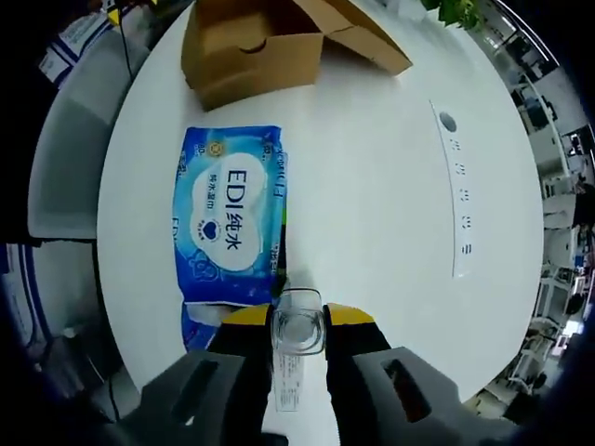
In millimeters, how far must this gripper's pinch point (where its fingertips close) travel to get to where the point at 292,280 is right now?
82

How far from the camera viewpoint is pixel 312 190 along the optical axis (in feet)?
0.702

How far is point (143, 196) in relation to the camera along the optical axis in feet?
0.673

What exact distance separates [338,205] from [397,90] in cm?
22.0

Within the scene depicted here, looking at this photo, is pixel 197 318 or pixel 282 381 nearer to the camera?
pixel 282 381

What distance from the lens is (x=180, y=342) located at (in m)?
0.193

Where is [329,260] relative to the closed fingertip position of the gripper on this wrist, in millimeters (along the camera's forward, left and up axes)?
(82, -23, 10)

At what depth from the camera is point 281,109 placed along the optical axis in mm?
220

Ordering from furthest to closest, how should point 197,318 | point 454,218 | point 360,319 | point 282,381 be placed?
1. point 454,218
2. point 197,318
3. point 282,381
4. point 360,319

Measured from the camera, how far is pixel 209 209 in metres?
0.173

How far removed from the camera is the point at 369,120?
0.224 metres

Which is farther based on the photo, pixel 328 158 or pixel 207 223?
pixel 328 158

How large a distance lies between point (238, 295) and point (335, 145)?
194mm

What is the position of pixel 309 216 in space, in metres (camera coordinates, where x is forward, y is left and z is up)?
(0.212, -0.011, 0.003)

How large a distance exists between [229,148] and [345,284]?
19.1 cm

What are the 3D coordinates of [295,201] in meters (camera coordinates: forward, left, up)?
(0.212, 0.004, 0.020)

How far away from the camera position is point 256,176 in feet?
0.576

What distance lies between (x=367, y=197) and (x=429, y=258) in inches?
4.81

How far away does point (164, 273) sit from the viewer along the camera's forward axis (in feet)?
0.655

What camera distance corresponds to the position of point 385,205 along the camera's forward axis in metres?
0.216

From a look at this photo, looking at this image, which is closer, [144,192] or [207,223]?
[207,223]

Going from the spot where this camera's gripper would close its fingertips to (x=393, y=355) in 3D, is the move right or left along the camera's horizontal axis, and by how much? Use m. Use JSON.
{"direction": "right", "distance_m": 0.025}

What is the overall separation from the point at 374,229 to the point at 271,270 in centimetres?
12.4

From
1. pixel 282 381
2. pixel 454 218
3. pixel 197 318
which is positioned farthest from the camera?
pixel 454 218

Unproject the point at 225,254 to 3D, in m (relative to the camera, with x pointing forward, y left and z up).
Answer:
(0.172, 0.068, -0.032)

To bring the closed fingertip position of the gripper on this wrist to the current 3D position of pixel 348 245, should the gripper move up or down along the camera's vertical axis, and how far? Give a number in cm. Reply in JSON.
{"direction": "up", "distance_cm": 2.6}

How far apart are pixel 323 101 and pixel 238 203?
17.3 centimetres
